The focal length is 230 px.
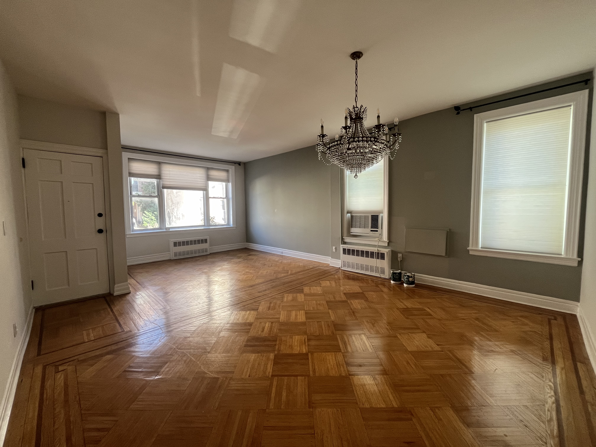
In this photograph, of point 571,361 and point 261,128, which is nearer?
point 571,361

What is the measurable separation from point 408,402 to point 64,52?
389cm

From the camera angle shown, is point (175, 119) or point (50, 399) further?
point (175, 119)

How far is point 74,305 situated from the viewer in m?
3.13

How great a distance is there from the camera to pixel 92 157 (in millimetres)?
3318

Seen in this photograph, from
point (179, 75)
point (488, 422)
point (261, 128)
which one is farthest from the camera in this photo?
point (261, 128)

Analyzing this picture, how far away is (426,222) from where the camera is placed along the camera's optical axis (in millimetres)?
3691

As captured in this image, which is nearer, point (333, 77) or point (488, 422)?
point (488, 422)

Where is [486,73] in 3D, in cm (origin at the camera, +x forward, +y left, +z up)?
(251, -202, 161)

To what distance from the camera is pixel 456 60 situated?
2.27 metres

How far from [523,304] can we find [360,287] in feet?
6.50

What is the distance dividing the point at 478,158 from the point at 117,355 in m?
4.66

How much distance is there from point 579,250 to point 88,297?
621cm

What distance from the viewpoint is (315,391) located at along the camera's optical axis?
5.30 ft

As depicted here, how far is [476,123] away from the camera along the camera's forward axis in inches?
125

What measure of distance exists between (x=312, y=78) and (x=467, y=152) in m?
2.41

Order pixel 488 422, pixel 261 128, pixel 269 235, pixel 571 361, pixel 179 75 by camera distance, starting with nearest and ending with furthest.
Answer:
pixel 488 422, pixel 571 361, pixel 179 75, pixel 261 128, pixel 269 235

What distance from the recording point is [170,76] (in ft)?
8.07

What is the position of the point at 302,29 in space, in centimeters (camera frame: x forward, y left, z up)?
(184, -3, 152)

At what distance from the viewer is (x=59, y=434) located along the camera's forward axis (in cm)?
132

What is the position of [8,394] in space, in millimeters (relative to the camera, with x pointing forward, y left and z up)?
(1529, 1887, -1117)

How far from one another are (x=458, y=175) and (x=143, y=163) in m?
6.33

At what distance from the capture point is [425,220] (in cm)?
370
